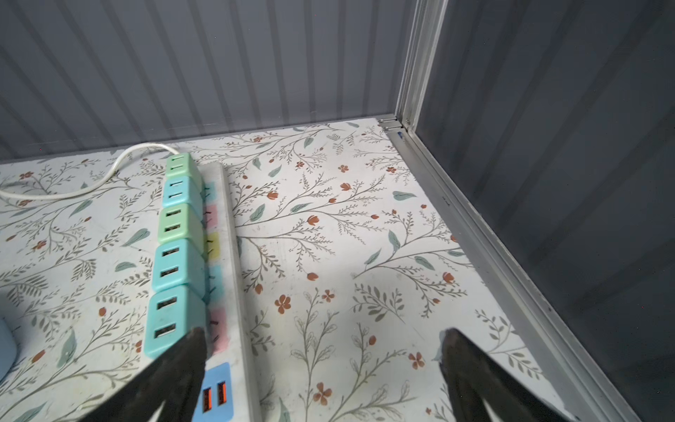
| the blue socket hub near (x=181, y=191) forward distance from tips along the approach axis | 0.159 m |
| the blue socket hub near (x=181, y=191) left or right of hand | Left |
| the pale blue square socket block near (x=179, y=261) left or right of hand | Left |
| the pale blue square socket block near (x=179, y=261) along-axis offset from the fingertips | 0.086 m |
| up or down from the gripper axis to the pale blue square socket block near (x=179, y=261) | Down |
